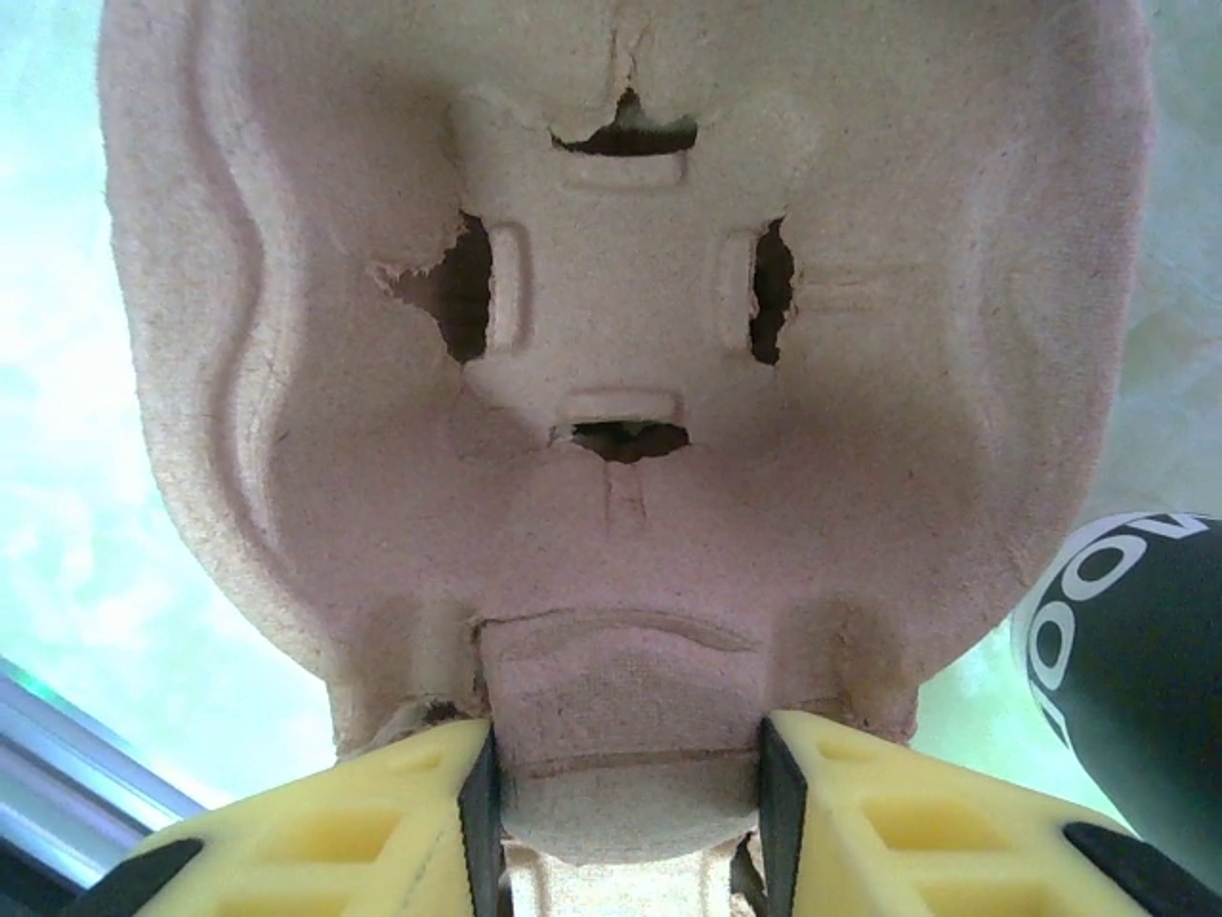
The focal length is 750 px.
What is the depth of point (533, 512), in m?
0.102
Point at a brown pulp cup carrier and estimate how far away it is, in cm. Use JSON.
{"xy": [621, 325], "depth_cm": 11.6}
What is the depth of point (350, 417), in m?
0.094
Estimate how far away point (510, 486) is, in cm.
10.7
